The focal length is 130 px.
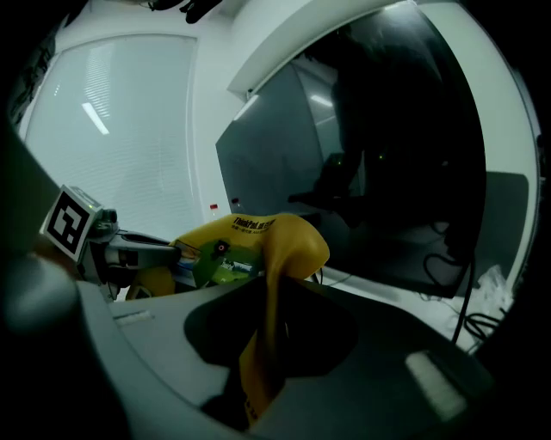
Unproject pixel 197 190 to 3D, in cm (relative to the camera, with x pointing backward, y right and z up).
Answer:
(-64.1, -42.1, 14.9)

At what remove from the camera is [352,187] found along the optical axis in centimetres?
14.7

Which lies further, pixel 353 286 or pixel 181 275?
pixel 353 286

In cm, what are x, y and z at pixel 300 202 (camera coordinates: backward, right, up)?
(-22.3, 4.4, 2.7)

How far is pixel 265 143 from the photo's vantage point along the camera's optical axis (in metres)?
0.24

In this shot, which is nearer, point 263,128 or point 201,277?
point 201,277

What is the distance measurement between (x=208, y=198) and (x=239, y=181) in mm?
407

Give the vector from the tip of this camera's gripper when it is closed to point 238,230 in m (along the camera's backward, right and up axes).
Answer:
(-0.081, -0.046, 0.034)

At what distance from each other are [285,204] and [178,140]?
74.6 centimetres

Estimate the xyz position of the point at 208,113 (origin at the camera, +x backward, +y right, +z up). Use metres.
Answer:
(-0.609, -0.399, 0.632)

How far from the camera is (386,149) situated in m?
0.10

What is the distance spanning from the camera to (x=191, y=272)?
157mm

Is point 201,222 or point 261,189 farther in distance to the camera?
point 201,222

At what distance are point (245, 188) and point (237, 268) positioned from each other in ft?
0.82

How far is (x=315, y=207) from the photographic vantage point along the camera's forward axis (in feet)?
0.66

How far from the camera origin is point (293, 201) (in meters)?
0.23

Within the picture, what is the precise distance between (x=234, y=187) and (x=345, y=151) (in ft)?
1.15

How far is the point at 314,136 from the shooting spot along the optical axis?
0.16 meters

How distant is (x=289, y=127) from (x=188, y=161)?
2.197 ft

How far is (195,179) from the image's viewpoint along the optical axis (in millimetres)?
629

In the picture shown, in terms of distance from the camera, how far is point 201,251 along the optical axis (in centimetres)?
17.3

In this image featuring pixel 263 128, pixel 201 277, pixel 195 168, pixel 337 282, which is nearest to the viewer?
pixel 201 277

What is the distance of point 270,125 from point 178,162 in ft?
2.11

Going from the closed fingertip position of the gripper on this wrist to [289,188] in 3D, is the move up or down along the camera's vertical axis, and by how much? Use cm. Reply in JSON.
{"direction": "up", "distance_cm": 10.5}

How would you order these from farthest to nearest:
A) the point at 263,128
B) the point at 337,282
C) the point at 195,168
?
the point at 195,168, the point at 337,282, the point at 263,128

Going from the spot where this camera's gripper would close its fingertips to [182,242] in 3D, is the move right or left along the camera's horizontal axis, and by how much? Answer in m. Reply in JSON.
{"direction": "left", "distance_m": 0.142}

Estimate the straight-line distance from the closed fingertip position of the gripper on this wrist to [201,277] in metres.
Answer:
0.11
